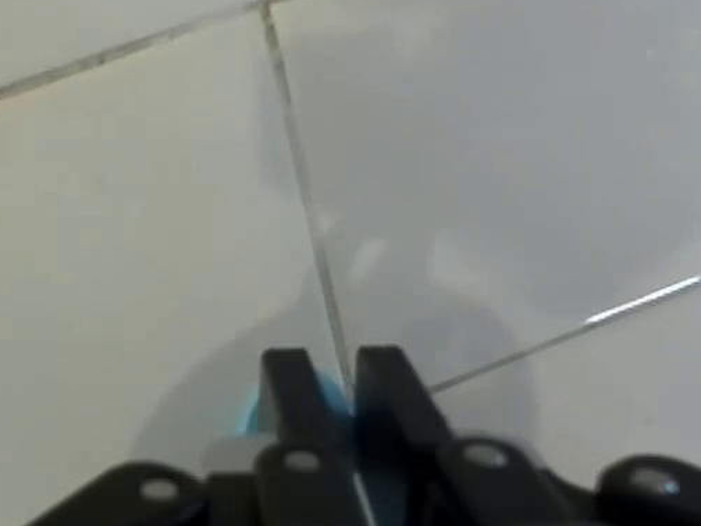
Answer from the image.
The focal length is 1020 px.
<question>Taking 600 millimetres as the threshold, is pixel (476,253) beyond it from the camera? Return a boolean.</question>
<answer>False</answer>
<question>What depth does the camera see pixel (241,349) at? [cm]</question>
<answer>24.8 centimetres or so.</answer>
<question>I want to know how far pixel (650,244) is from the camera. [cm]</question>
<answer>Its depth is about 28.7 centimetres.</answer>
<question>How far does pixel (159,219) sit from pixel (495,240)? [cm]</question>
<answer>The distance is about 8.8 centimetres.</answer>
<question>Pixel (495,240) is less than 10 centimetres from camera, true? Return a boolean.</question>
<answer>False</answer>
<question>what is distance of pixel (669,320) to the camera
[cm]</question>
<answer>It's 30.1 centimetres away.</answer>
